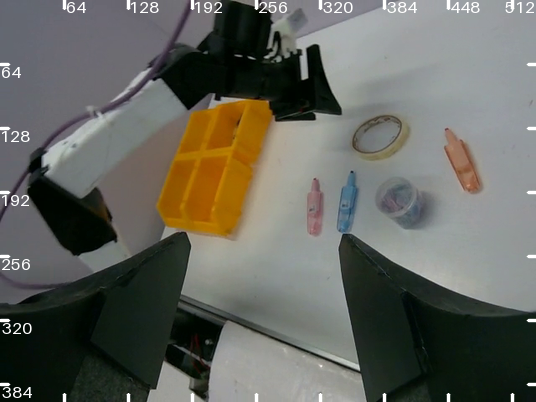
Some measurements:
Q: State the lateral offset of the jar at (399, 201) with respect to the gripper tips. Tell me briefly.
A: Looks like 18.3 centimeters right.
